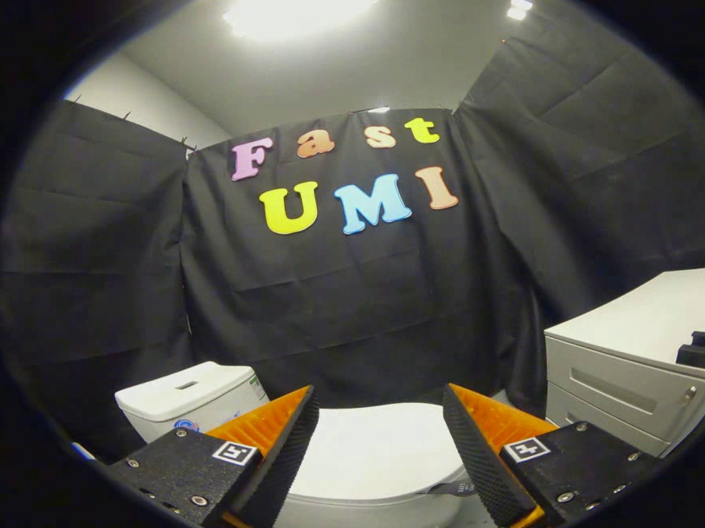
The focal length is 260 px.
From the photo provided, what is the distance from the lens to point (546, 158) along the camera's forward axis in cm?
78.3

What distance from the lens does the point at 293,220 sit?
130.0 centimetres

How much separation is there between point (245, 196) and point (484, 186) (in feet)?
4.19

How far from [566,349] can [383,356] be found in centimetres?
88.7

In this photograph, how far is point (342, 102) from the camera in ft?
8.11

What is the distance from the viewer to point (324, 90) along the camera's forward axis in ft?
7.55

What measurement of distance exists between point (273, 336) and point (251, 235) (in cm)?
58.0

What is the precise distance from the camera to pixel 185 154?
1381 millimetres

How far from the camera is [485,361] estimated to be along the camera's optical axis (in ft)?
3.56

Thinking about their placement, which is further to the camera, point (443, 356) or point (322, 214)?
point (322, 214)

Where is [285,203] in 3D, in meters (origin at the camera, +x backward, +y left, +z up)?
(-1.326, 0.360, 0.363)

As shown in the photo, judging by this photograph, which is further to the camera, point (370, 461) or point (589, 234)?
point (589, 234)

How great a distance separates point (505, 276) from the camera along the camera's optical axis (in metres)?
1.08

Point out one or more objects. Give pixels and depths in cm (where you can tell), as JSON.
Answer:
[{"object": "toilet lid", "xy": [377, 454], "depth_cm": 32.5}, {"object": "pale cabinet", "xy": [625, 365]}, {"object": "black cloth wall", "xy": [345, 317], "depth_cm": 115.7}, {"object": "white cistern", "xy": [192, 394], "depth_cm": 38.5}, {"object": "toilet bowl", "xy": [361, 521]}]

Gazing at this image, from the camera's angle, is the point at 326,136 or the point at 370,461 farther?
the point at 326,136

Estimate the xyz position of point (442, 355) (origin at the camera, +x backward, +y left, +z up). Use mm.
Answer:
(-1098, -409, -487)

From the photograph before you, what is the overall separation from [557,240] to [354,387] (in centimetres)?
114.9

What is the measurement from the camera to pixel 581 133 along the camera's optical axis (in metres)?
0.57
